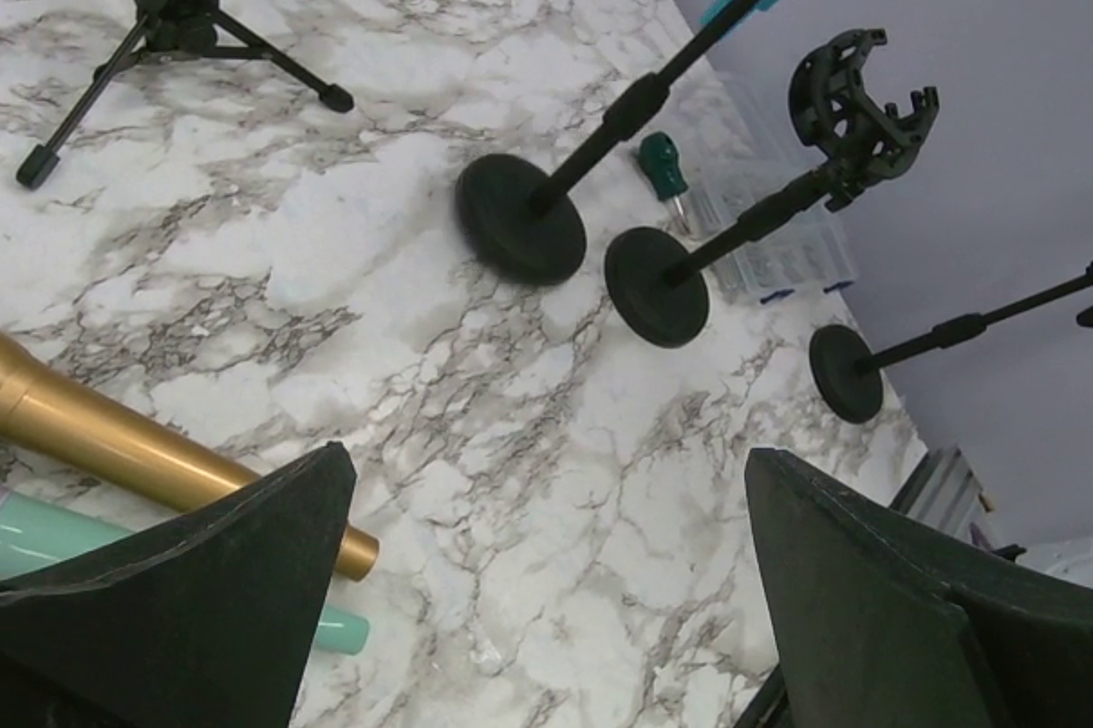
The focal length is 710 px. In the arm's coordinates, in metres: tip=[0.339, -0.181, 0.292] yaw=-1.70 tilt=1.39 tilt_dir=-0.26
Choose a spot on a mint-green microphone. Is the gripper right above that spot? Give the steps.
Mint-green microphone: at (42, 533)
Going straight down, the gripper lands at: (250, 624)
Offset right in the image ≈ -0.093 m
Offset up in the image ≈ 0.022 m
Image right, in the arm's axes = (cos(yaw), sin(yaw)) = (cos(-1.70), sin(-1.70)) = (-0.129, -0.992)
Image up, in the arm's axes = (-sin(yaw), cos(yaw)) = (0.992, -0.129)
Move = offset right * image right + offset up * image up = -0.093 * (-0.129, -0.992) + 0.022 * (0.992, -0.129) = (0.034, 0.089) m
New position = tip + move = (0.339, -0.181) + (0.034, 0.089) = (0.373, -0.092) m
Distance to move = sqrt(0.034^2 + 0.089^2) = 0.095 m
Lined up (within 0.02 m)? 0.095 >= 0.02, so no
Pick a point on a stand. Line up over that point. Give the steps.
Stand: at (177, 8)
Going straight down, the gripper lands at: (250, 624)
Offset right in the image ≈ -0.113 m
Offset up in the image ≈ 0.288 m
Image right, in the arm's axes = (cos(yaw), sin(yaw)) = (cos(-1.70), sin(-1.70)) = (-0.129, -0.992)
Image up, in the arm's axes = (-sin(yaw), cos(yaw)) = (0.992, -0.129)
Move = offset right * image right + offset up * image up = -0.113 * (-0.129, -0.992) + 0.288 * (0.992, -0.129) = (0.300, 0.075) m
New position = tip + move = (0.339, -0.181) + (0.300, 0.075) = (0.639, -0.106) m
Distance to move = sqrt(0.300^2 + 0.075^2) = 0.309 m
Lined up before moving (within 0.02 m)? 0.309 >= 0.02, so no
